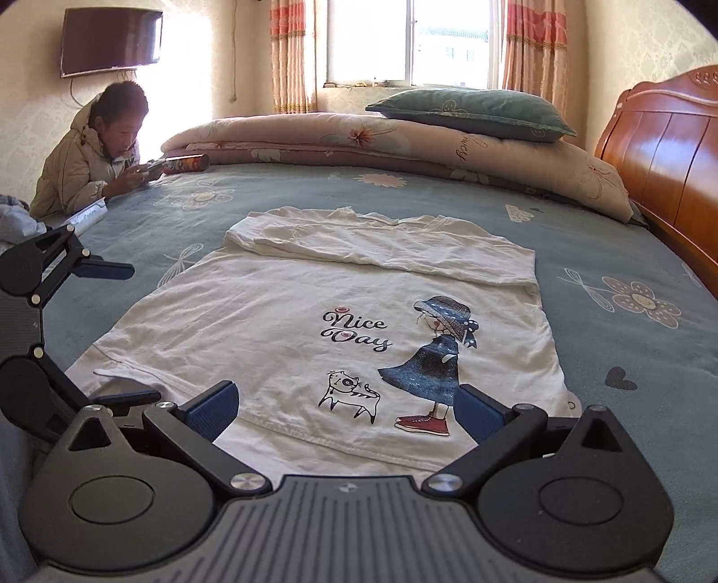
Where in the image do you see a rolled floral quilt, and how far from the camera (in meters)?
(404, 139), 0.935 meters

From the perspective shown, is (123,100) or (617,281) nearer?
(617,281)

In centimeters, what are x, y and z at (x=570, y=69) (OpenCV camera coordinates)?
(159.7, -170.4, 152.0)

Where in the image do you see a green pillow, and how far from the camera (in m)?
[471, 112], 0.900 m

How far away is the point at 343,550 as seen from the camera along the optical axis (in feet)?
0.129

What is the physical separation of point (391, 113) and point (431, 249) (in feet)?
2.678

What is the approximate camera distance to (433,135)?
2.973ft

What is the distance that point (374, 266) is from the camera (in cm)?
43.9

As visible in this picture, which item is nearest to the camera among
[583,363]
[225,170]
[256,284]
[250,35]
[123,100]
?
[583,363]

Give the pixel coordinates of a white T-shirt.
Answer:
(313, 314)

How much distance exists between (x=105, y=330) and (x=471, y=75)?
2811 millimetres

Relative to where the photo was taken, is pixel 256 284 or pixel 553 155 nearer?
pixel 256 284

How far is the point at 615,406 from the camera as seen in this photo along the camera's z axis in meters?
0.223

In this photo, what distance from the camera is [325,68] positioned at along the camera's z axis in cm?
230.9

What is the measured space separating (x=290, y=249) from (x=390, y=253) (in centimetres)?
14.4

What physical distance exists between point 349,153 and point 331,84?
1887 mm

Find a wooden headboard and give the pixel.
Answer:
(663, 152)

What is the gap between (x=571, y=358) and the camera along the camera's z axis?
11.04 inches

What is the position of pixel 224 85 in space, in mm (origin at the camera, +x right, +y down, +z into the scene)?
(-990, -1794, 2132)

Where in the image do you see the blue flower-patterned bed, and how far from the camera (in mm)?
(628, 250), 548 mm

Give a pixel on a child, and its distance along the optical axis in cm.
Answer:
[98, 148], 78.3 cm

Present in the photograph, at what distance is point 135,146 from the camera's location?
3.199ft

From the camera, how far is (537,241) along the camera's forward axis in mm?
542
